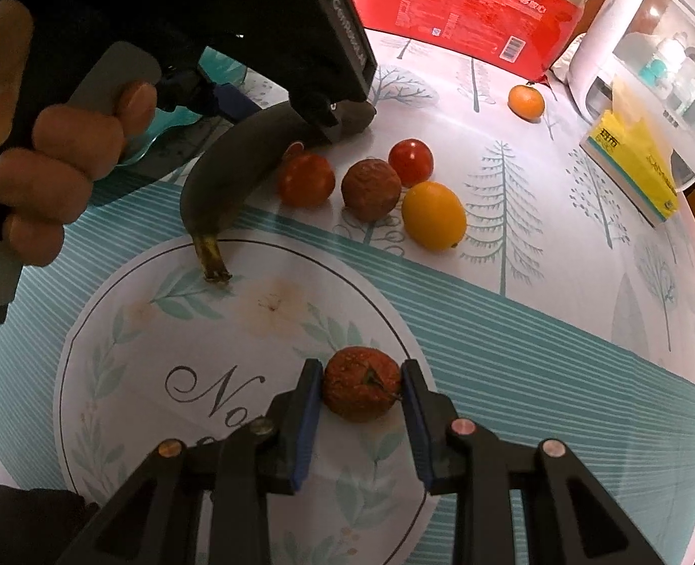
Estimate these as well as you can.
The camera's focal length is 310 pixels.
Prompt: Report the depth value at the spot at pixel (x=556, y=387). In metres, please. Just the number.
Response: 0.136

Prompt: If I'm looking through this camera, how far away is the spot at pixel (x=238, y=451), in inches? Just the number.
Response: 2.6

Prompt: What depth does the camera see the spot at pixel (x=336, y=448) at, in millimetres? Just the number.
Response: 117

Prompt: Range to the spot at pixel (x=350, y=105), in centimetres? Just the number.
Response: 17.4

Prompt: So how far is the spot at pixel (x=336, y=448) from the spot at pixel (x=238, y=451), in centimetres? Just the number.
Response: 6.3

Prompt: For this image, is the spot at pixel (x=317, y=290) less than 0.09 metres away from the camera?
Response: no

